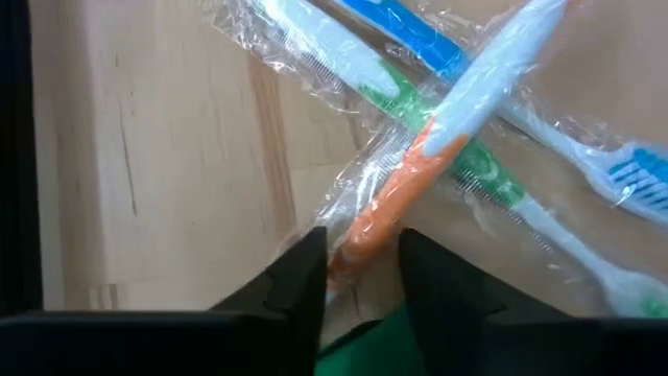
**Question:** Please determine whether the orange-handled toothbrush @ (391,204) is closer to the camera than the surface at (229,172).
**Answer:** yes

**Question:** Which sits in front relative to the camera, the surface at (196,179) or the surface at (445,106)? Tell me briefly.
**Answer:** It's the surface at (445,106).

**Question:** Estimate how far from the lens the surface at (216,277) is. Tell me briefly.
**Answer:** Depth: 11.4 cm.

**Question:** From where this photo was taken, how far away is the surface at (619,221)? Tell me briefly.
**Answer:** Around 10.3 cm.

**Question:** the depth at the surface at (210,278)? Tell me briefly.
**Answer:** It's about 11.4 cm away.

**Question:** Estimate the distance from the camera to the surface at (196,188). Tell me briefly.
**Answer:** The camera is 11.8 cm from the surface at (196,188).

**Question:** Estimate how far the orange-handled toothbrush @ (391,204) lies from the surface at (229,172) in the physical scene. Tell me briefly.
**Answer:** About 5.8 cm, straight-line.

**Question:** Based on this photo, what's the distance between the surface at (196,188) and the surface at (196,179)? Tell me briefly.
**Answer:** The distance is about 0.3 cm.

